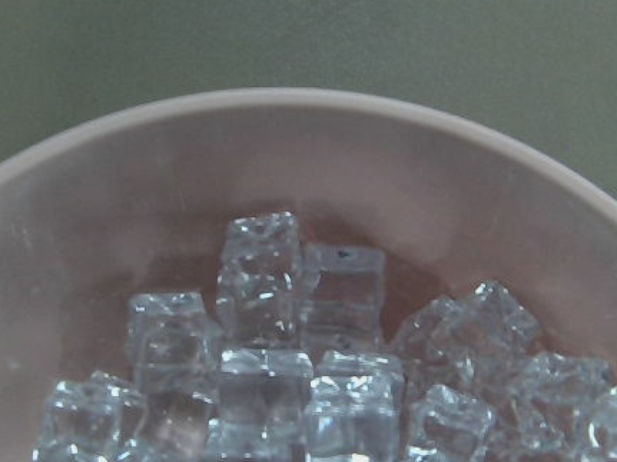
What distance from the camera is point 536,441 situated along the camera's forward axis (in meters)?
0.165

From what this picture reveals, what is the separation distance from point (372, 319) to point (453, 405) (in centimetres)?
3.2

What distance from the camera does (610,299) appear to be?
0.143 metres

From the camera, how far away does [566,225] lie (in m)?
0.135

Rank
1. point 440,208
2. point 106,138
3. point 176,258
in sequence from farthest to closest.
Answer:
1. point 176,258
2. point 440,208
3. point 106,138

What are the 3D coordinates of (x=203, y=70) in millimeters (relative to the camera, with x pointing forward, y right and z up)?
(228, -36, 55)

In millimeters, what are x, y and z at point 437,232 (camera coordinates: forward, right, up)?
(161, 31, 0)

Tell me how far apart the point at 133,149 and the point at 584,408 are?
12.0cm

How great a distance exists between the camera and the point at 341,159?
0.143 m

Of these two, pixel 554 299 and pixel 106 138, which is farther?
pixel 554 299

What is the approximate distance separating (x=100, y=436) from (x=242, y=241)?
2.51 inches

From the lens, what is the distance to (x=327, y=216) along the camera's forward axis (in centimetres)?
17.3

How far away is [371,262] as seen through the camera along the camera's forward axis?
18.6 cm

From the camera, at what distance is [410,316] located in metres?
0.188

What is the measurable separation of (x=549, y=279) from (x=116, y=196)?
0.099 meters

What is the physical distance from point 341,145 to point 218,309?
68 millimetres

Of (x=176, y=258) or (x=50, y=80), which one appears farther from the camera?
(x=50, y=80)

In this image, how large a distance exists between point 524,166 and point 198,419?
10.7 centimetres

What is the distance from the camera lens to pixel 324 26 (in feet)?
0.756

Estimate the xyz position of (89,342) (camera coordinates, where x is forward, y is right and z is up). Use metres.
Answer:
(0.184, -0.061, -0.031)

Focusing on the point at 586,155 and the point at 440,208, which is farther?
the point at 586,155

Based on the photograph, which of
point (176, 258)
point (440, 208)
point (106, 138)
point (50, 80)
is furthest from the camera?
point (50, 80)

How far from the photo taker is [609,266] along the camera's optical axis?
0.445 feet
